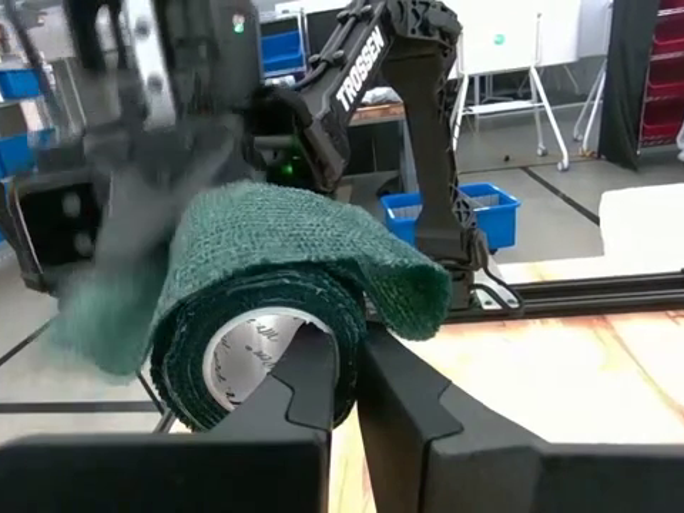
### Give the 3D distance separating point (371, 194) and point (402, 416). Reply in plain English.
Taking depth into account, point (371, 194) and point (402, 416) are 322.9 centimeters apart.

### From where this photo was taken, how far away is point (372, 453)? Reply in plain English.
From where the picture was taken, point (372, 453) is about 8.5 centimeters away.

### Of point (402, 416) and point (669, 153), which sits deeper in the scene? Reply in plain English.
Of point (402, 416) and point (669, 153), the one sitting further away is point (669, 153).

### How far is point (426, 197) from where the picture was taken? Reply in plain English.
In camera coordinates, point (426, 197) has a depth of 60.2 centimeters.

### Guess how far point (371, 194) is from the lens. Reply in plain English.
The depth of point (371, 194) is 325.9 centimeters.

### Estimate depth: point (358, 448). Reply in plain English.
The range from the camera to point (358, 448) is 46.7 centimeters.

